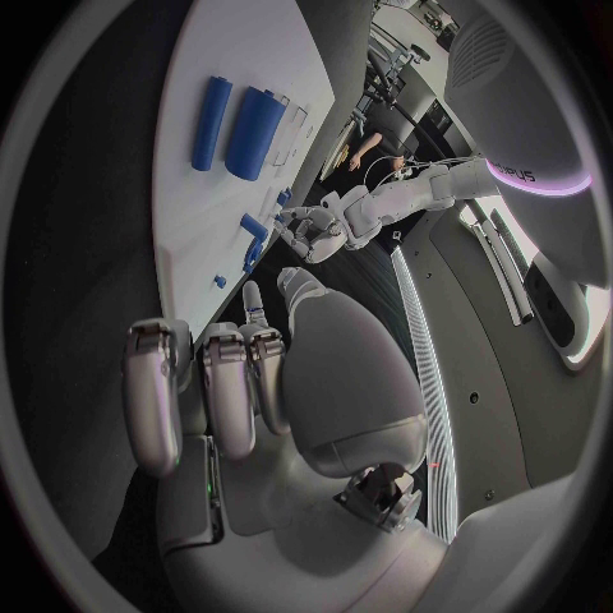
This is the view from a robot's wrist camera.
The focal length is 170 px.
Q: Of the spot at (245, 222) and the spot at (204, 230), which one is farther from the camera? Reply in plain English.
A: The spot at (245, 222), by depth.
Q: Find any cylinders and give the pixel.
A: (257, 133)
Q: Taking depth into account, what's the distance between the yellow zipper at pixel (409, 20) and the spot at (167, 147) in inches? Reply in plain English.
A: I don't see the yellow zipper anywhere in the frame.
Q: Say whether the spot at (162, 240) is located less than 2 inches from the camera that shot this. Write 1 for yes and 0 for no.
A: 0
